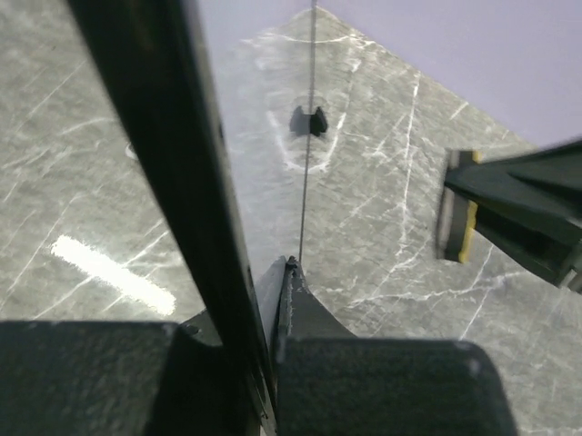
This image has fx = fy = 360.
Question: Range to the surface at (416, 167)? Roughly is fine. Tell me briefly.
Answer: I'd estimate 0.48 metres.

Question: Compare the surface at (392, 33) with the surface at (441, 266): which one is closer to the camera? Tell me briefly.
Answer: Closer: the surface at (441, 266)

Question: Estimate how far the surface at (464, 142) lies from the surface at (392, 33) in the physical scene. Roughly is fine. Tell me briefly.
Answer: My estimate is 0.20 metres.

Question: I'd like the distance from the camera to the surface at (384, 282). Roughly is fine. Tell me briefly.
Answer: Somewhere near 0.39 metres.

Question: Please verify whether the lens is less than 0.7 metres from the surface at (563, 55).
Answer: Yes.

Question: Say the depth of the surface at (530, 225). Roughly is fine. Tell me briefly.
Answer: I'd say 0.20 metres.

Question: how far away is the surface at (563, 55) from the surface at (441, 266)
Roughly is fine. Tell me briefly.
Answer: It comes to 0.33 metres.

